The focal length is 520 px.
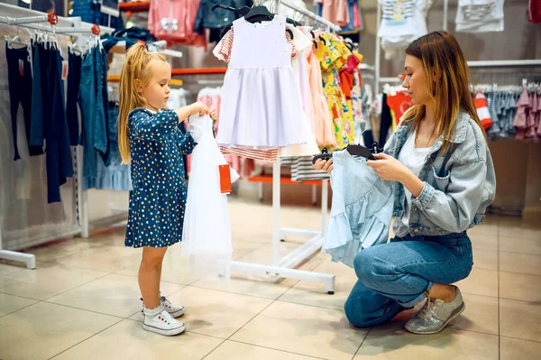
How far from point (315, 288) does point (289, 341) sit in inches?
30.5

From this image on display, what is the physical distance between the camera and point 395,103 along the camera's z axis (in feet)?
16.1

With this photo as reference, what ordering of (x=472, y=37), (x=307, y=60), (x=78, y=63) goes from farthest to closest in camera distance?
(x=472, y=37)
(x=78, y=63)
(x=307, y=60)

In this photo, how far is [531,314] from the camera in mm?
2613

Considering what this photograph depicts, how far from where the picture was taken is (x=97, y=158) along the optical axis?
13.7 feet

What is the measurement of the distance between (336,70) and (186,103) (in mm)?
2689

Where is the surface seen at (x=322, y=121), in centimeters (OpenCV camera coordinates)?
(32, -36, 317)

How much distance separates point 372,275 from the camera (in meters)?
2.19

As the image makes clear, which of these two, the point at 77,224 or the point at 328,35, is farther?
the point at 77,224

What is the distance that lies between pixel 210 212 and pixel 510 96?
369 centimetres

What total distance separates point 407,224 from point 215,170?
0.88 meters

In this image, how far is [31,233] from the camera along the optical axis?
3.87 m

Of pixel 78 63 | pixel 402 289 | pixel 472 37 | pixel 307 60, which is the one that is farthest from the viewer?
pixel 472 37

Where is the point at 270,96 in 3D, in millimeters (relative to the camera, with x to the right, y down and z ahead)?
(2, -448, 2795)

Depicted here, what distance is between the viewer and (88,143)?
394cm

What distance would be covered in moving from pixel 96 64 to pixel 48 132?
2.04ft

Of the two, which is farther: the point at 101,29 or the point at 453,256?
the point at 101,29

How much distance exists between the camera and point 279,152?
2.88 m

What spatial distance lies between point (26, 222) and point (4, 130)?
27.7 inches

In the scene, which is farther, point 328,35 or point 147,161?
point 328,35

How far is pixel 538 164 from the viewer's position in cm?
535

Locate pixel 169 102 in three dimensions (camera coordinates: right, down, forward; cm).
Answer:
(-103, -79, 529)

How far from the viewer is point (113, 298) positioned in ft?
9.23
